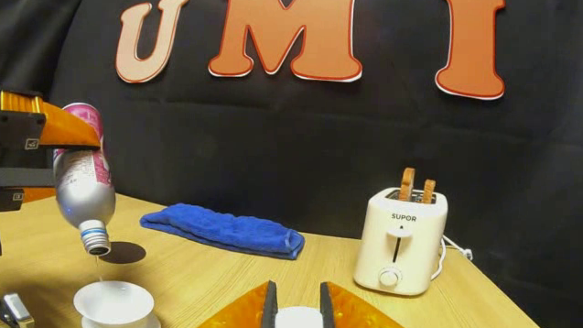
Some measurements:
is the cream toaster behind point (173, 246) depth-wise
True or false?
Answer: false
At what distance from the camera does the small white porcelain teacup appear?
Answer: about 222 millimeters
Point to a pale wooden worktop, then give the depth in millimeters.
Answer: (219, 287), 405 millimeters
Which is the closer of the two, point (183, 20) or the folded blue cloth?
Answer: the folded blue cloth
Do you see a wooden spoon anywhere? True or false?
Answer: false
